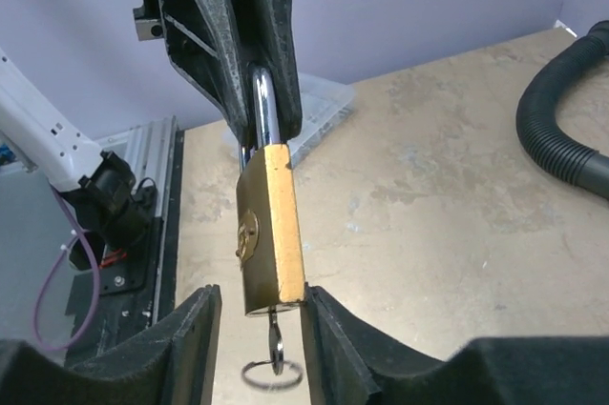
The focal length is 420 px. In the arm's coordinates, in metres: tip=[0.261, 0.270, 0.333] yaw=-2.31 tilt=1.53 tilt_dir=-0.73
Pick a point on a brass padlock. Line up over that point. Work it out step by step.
Brass padlock: pixel (268, 252)
Spot straight below the gripper: (259, 301)
Error right in the image ≈ 0.009 m
Error up in the image ≈ 0.002 m
Image right, in the arm's axes = (cos(yaw), sin(yaw)) = (cos(-2.31), sin(-2.31)) = (-0.674, -0.739)
Image up, in the arm's axes = (-sin(yaw), cos(yaw)) = (0.739, -0.674)
Move = error right × image right + error up × image up = 0.009 × (-0.674, -0.739) + 0.002 × (0.739, -0.674) = (-0.005, -0.008) m
Goal = tip + move = (0.261, 0.270) + (-0.005, -0.008) = (0.256, 0.262) m
Length of the move = √((-0.005)² + (-0.008)²) = 0.009 m
Lined up already (within 0.02 m)? 0.009 < 0.02, so yes
